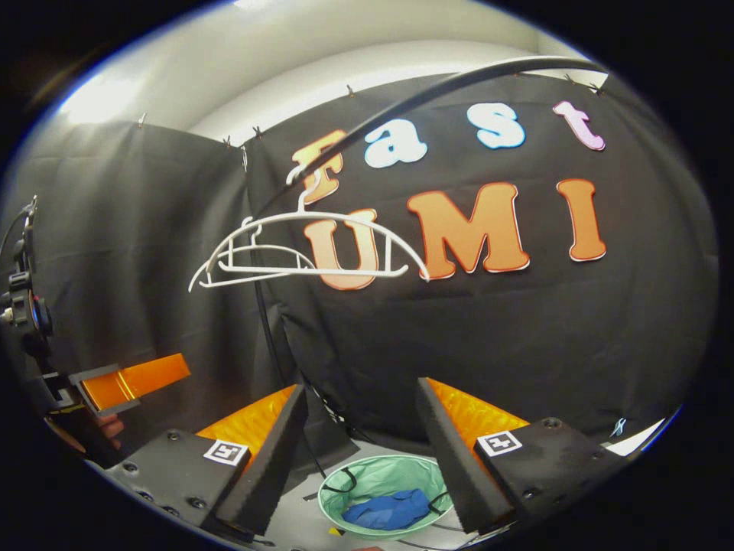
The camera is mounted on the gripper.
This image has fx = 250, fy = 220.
Depth comparison between point (317, 117) and point (549, 254): which is farther?
Options: point (549, 254) | point (317, 117)
Answer:
point (317, 117)
Depth comparison between point (167, 333) and point (236, 389): which is farther?
Options: point (236, 389) | point (167, 333)
Answer:
point (236, 389)
Depth comparison between point (524, 288) and point (235, 264): which is farther?
Options: point (235, 264) | point (524, 288)
Answer:
point (235, 264)
Report the point-to-point distance between point (167, 333) and point (317, 117).
Options: 115.8 centimetres | 56.1 centimetres | 80.6 centimetres
Answer:
115.8 centimetres
